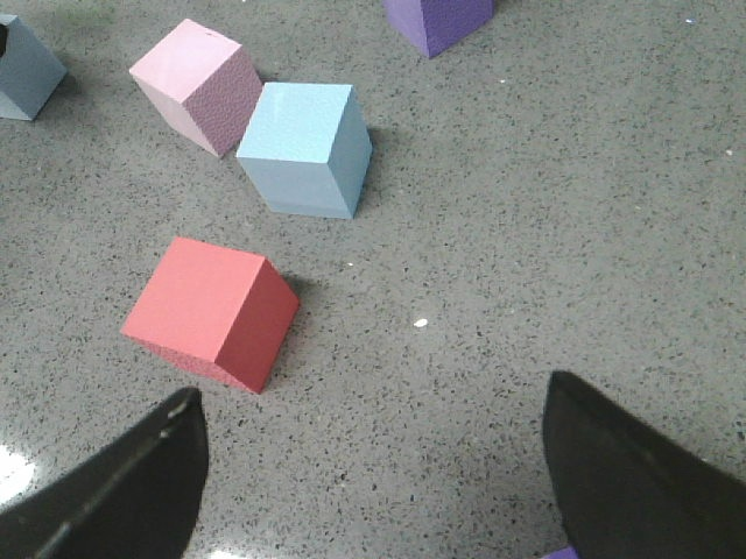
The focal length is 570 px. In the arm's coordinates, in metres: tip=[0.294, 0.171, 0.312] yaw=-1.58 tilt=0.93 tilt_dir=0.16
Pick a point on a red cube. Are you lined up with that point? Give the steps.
Red cube: pixel (213, 311)
Going straight down, the gripper lands at: (474, 539)
Error right in the image ≈ -0.117 m
Error up in the image ≈ 0.104 m
Image right, in the arm's axes = (cos(yaw), sin(yaw)) = (cos(-1.58), sin(-1.58)) = (-0.009, -1.000)
Image up, in the arm's axes = (-sin(yaw), cos(yaw)) = (1.000, -0.009)
Move = error right × image right + error up × image up = -0.117 × (-0.009, -1.000) + 0.104 × (1.000, -0.009) = (0.105, 0.116) m
Target = tip + move = (0.294, 0.171) + (0.105, 0.116) = (0.399, 0.287) m
Length of the move = √(0.105² + 0.116²) = 0.156 m
Lined up (within 0.02 m)? 0.156 ≥ 0.02, so no
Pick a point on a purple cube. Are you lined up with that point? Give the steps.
Purple cube: pixel (434, 23)
Going straight down, the gripper lands at: (474, 539)
Error right in the image ≈ 0.010 m, ignoring height (the point only appears left of the landing spot because of the viewpoint)
Error up in the image ≈ 0.330 m
Image right, in the arm's axes = (cos(yaw), sin(yaw)) = (cos(-1.58), sin(-1.58)) = (-0.009, -1.000)
Image up, in the arm's axes = (-sin(yaw), cos(yaw)) = (1.000, -0.009)
Move = error right × image right + error up × image up = 0.010 × (-0.009, -1.000) + 0.330 × (1.000, -0.009) = (0.330, -0.013) m
Target = tip + move = (0.294, 0.171) + (0.330, -0.013) = (0.624, 0.158) m
Length of the move = √(0.330² + (-0.013)²) = 0.330 m
Lined up (within 0.02 m)? 0.330 ≥ 0.02, so no
